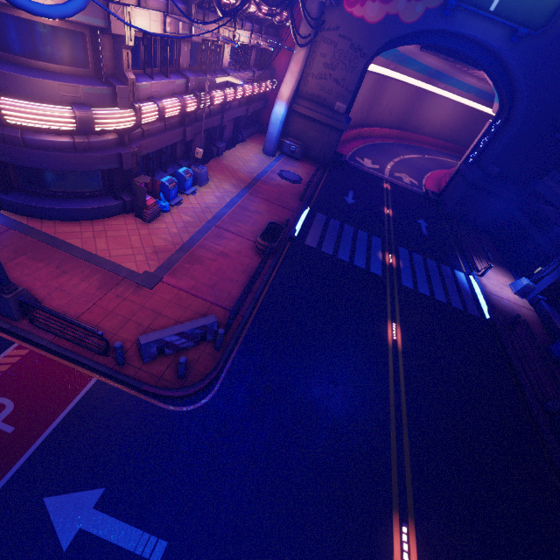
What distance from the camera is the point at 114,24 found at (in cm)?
912

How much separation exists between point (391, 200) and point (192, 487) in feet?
86.6

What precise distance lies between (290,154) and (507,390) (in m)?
23.3

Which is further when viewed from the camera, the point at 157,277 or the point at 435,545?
the point at 157,277

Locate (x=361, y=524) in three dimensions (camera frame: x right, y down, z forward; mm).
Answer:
(2228, 6660, 7625)

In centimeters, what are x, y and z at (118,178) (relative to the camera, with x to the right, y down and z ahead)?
(-745, -466, 1291)

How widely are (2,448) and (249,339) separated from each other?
705cm

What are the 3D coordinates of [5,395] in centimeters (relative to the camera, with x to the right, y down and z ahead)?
(-725, 304, 740)

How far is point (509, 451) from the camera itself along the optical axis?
34.7ft

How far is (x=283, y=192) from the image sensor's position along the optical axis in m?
20.6

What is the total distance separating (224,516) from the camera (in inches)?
273

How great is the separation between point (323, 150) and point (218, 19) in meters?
18.9

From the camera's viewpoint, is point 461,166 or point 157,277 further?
point 461,166

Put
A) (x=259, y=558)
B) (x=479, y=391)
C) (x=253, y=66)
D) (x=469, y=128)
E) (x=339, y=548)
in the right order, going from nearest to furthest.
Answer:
(x=259, y=558) < (x=339, y=548) < (x=479, y=391) < (x=253, y=66) < (x=469, y=128)

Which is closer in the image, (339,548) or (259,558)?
(259,558)

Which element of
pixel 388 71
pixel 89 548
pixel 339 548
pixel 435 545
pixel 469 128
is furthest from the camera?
pixel 469 128

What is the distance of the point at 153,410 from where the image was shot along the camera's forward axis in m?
8.13

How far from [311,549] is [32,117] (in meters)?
15.0

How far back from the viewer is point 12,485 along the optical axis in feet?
20.6

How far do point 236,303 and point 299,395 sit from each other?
3.92 m

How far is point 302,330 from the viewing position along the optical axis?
11930 mm

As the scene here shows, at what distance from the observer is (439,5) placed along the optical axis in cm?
1952

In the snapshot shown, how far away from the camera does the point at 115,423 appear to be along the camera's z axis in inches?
301
